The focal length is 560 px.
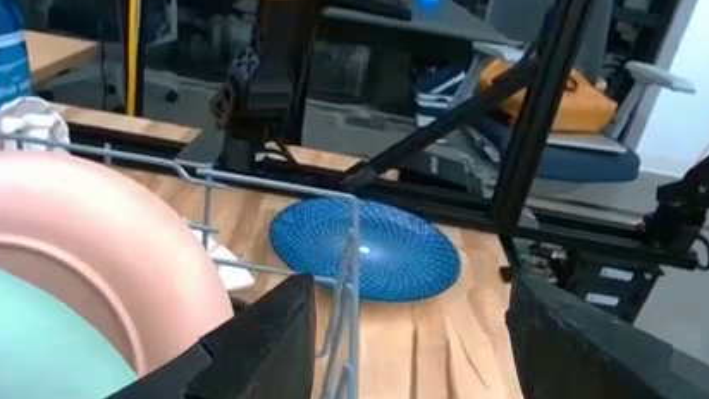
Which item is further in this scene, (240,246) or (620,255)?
(620,255)

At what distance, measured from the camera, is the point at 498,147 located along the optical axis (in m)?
1.739

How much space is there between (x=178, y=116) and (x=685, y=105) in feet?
9.116

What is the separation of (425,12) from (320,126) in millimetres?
2052

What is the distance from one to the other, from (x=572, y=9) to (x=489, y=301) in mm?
344

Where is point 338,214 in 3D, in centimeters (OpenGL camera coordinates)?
(-2.1, -1.8, -68.9)

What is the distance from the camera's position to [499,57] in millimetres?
1692

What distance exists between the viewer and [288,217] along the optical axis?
646 millimetres

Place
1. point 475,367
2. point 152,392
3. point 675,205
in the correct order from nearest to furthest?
1. point 152,392
2. point 475,367
3. point 675,205

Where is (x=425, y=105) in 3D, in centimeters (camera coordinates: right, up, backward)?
(40.5, 53.3, -318.9)

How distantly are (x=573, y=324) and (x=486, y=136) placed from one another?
1.783 metres

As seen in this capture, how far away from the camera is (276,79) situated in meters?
0.673

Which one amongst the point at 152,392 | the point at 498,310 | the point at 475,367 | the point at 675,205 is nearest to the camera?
the point at 152,392

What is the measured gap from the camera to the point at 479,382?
495 mm

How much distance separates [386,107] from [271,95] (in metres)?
2.982

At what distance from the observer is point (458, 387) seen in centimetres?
48.6

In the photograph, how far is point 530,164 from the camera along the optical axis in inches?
28.31

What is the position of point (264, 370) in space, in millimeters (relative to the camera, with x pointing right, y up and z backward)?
(-11, -22, -70)

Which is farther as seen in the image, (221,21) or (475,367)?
(221,21)

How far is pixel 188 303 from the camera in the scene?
0.749ft

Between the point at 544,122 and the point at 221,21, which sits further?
the point at 221,21

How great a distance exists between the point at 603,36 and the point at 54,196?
83.38 inches

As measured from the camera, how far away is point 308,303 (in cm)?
9.4
